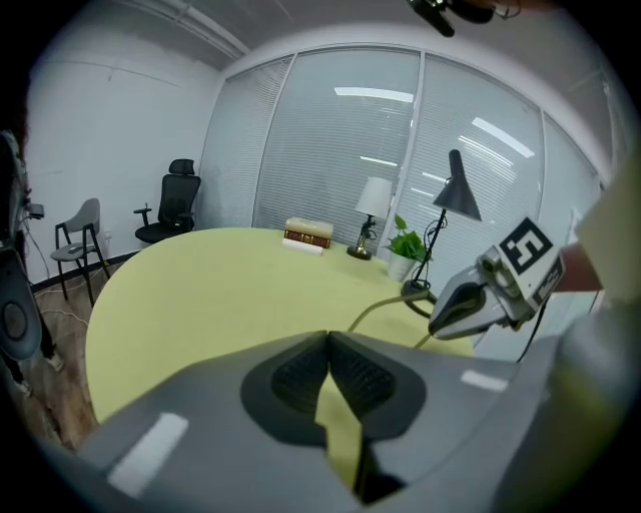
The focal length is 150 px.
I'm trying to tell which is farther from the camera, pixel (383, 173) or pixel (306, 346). pixel (383, 173)
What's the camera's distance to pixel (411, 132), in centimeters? 71.2
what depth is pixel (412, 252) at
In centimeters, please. 50.0
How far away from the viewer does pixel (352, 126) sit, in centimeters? 83.3
